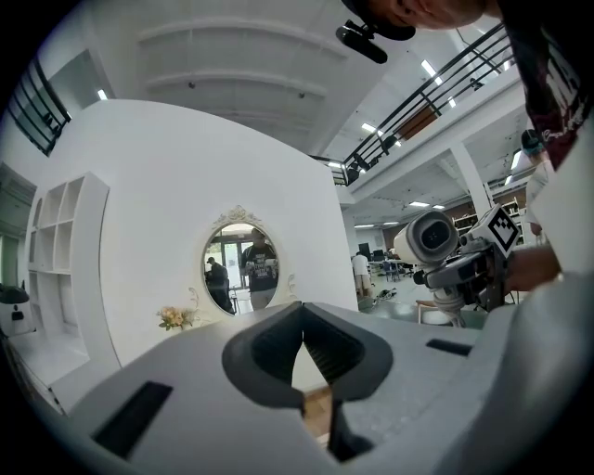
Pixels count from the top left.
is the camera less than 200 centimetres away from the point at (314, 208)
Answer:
Yes.
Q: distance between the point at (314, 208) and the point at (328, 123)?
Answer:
Measured point to point, the point at (314, 208) and the point at (328, 123) are 484 centimetres apart.
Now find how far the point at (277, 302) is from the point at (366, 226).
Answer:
As the crow flies, the point at (366, 226) to the point at (277, 302) is 581 centimetres.
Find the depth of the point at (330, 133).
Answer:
The point at (330, 133) lies at roughly 429 centimetres from the camera.
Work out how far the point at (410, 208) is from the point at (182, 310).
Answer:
The Euclidean distance from the point at (410, 208) to the point at (182, 310) measures 651 centimetres.
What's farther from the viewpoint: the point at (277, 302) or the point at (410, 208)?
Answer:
Seen from the camera, of the point at (277, 302) and the point at (410, 208) the further one is the point at (410, 208).
